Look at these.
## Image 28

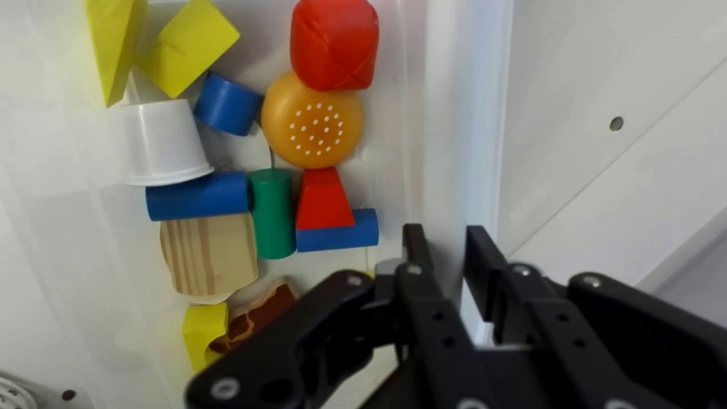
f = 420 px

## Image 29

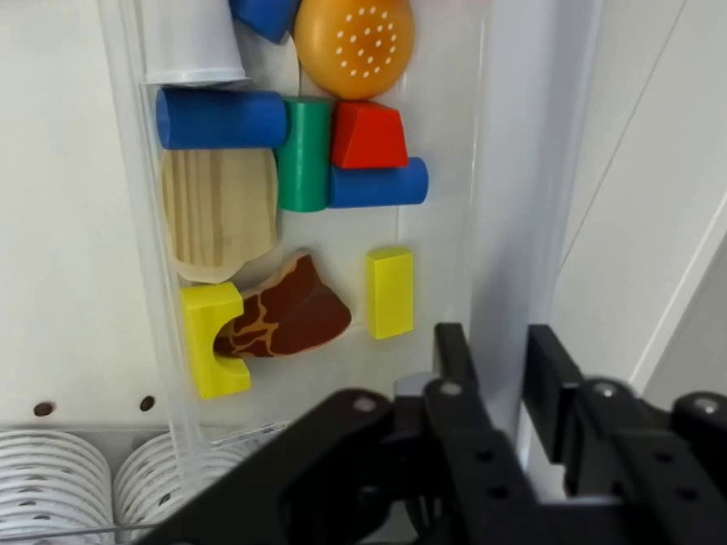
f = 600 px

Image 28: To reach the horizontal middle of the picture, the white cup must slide right.
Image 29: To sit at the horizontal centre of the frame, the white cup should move right.
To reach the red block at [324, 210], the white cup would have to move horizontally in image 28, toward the right.
